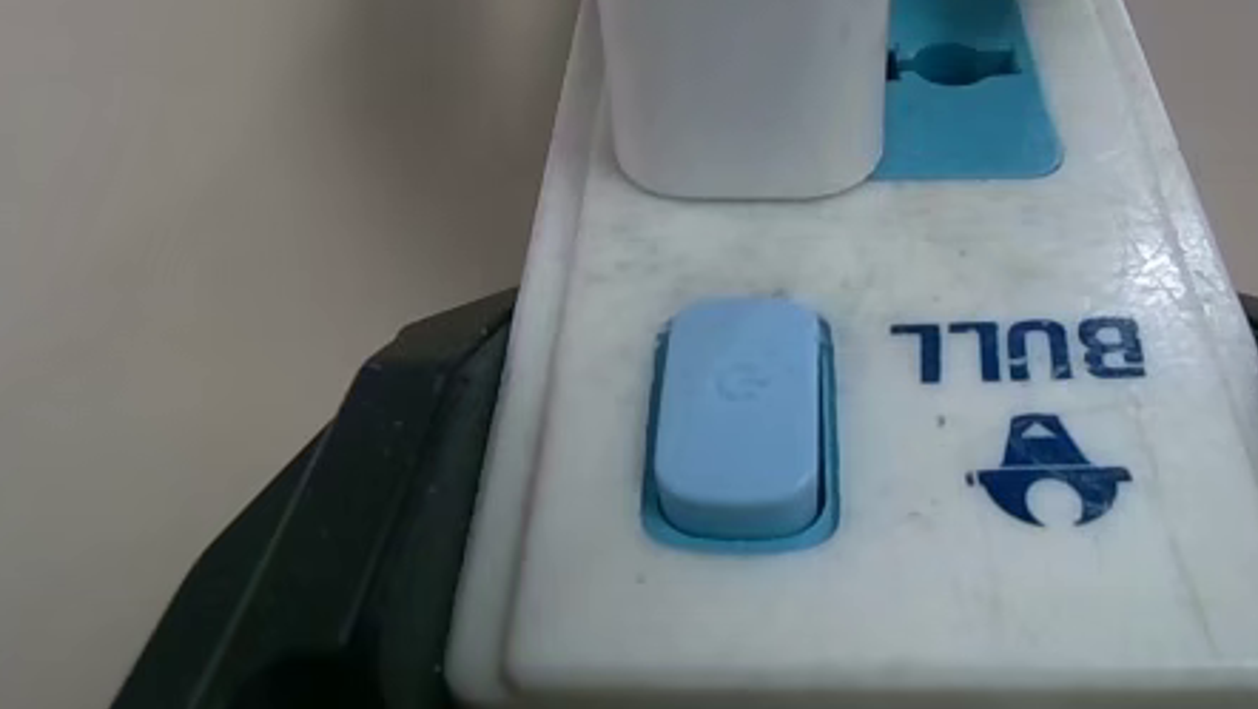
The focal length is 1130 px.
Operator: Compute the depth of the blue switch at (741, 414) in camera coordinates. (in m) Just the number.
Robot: 0.075
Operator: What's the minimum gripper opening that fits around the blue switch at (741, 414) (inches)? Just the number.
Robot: 0.5
